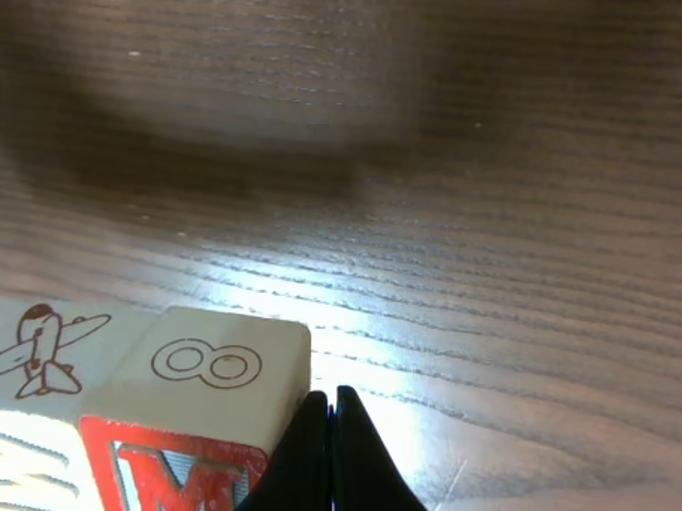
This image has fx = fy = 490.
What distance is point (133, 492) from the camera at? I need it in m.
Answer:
0.084 m
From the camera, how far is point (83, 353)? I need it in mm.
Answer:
91 mm
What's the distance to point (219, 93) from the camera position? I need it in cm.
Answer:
14.3 cm
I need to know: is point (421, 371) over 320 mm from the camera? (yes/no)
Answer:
no
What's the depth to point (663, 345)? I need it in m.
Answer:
0.147 m
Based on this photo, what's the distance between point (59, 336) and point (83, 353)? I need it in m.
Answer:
0.009 m
